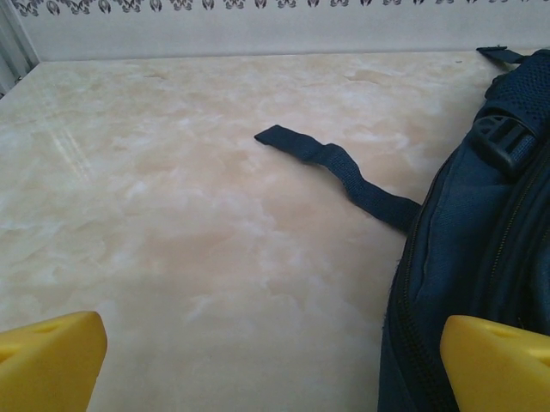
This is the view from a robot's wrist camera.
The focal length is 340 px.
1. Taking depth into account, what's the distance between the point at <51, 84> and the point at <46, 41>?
10.5 centimeters
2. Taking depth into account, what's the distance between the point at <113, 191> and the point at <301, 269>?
14.2 centimeters
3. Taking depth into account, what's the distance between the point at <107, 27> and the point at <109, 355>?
39.2 centimeters
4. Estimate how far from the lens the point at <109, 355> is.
15.8 centimeters
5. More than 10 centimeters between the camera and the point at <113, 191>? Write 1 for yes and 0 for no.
1
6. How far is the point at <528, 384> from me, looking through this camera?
6.5 centimeters
